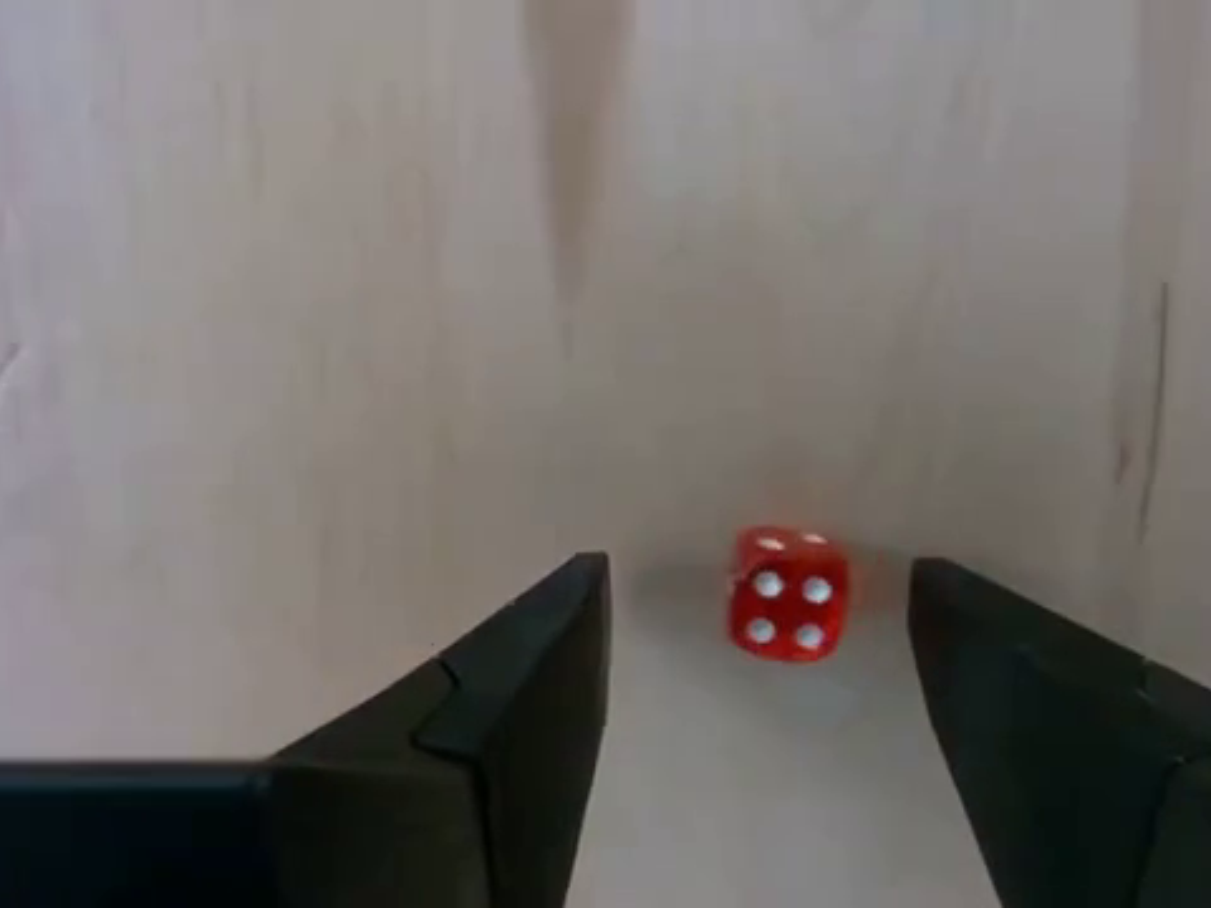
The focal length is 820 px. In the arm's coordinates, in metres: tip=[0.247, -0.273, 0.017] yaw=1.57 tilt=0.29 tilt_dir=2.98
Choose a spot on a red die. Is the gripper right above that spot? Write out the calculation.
Red die: pixel (788, 593)
Going straight down, the gripper lands at: (757, 604)
Gap right in the picture ≈ 0.003 m
Gap up in the picture ≈ 0.003 m
Picture right, in the arm's axes = (cos(yaw), sin(yaw)) = (cos(1.57), sin(1.57)) = (0.001, 1.000)
Picture up, in the arm's axes = (-sin(yaw), cos(yaw)) = (-1.000, 0.001)
Move = gap right × picture right + gap up × picture up = 0.003 × (0.001, 1.000) + 0.003 × (-1.000, 0.001) = (-0.003, 0.003) m
New position = tip + move = (0.247, -0.273) + (-0.003, 0.003) = (0.244, -0.270) m
Distance to move = √((-0.003)² + 0.003²) = 0.004 m
Lined up (within 0.02 m)? 0.004 < 0.02, so yes
